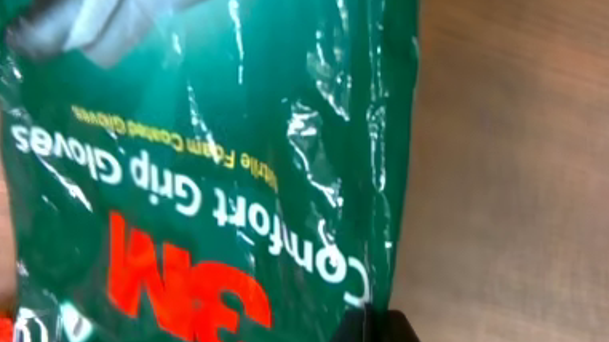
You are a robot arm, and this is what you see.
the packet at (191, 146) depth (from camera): 16 cm
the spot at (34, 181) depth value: 17 cm
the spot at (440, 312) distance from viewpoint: 19 cm
